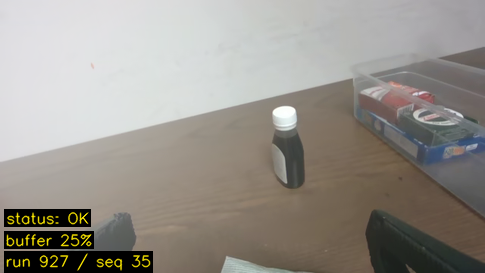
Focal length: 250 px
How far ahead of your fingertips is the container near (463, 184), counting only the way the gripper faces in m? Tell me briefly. Close to 0.152m.
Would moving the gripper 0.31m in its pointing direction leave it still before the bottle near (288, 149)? No
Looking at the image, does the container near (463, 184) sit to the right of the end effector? Yes
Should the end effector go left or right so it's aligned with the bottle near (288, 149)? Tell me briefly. Hmm, right.
